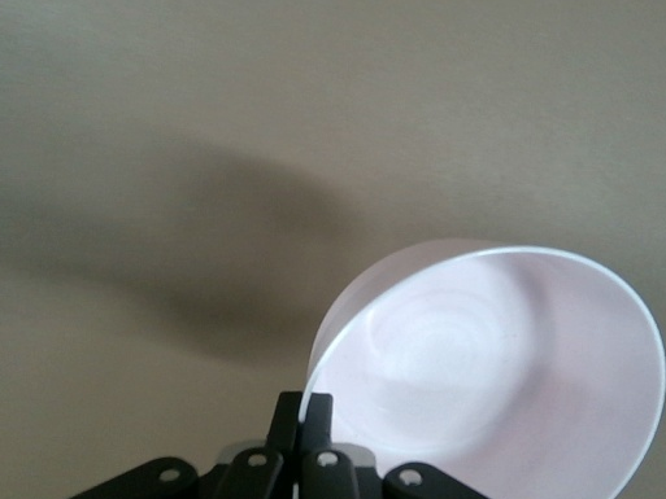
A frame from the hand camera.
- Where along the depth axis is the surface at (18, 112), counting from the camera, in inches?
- Depth: 9.9 inches.
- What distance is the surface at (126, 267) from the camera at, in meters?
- 0.276 meters.
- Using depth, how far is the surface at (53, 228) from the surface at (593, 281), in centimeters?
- My estimate is 25.6 centimeters.
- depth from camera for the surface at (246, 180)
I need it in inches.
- Roughly 10.8 inches.
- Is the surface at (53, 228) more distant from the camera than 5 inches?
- yes
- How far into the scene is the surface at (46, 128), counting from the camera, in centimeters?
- About 25.4 centimeters from the camera.
